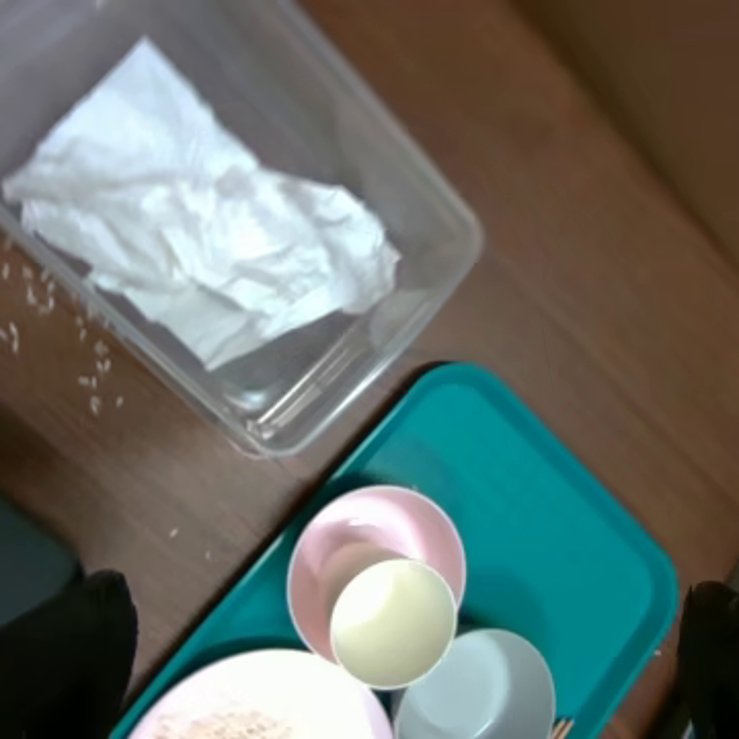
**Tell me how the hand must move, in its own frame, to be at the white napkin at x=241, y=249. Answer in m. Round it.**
The hand-frame displacement from the fingertips to the white napkin at x=241, y=249 is 0.10 meters to the left, 0.04 meters down and 0.32 meters forward.

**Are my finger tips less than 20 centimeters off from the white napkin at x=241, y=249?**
No.

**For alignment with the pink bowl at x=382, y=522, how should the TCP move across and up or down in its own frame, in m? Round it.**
To center the pink bowl at x=382, y=522 on the tool axis, the gripper moves 0.02 meters to the left and 0.21 meters down.

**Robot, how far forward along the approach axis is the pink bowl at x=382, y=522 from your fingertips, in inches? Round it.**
Estimated 11 inches.

